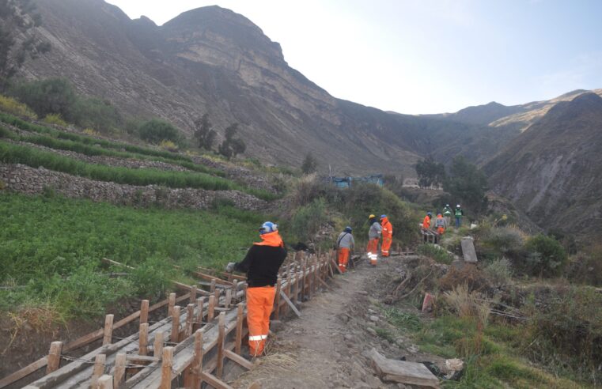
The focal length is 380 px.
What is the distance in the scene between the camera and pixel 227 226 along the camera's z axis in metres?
15.9

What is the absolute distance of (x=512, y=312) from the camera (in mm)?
8555

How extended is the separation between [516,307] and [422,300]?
2185 millimetres

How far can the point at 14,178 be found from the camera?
38.8 feet

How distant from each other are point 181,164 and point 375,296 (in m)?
16.1

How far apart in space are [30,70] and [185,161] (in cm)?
2347

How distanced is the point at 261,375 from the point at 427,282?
24.4ft

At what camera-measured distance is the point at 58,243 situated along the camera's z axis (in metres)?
7.37

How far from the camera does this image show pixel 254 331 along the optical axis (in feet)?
16.3

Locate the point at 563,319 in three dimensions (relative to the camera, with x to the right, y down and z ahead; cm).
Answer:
(462, 220, 661)

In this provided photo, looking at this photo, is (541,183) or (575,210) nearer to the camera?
(575,210)

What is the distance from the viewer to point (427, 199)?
1921 inches

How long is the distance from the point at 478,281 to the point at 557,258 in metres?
6.28

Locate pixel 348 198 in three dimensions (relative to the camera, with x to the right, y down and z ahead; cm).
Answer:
(243, 22, 1923)

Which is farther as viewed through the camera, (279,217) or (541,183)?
(541,183)

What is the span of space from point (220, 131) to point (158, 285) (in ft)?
163

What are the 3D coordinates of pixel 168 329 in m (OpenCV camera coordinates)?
(-1.68, 1.70, 4.75)

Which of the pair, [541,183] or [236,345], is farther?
[541,183]

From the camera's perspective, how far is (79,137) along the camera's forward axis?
63.9 feet

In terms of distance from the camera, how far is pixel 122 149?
21828 millimetres

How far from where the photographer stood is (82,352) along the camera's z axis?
476cm

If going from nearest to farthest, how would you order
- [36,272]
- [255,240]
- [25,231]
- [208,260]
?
1. [36,272]
2. [25,231]
3. [208,260]
4. [255,240]

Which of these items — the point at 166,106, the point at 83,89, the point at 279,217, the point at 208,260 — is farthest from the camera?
the point at 166,106
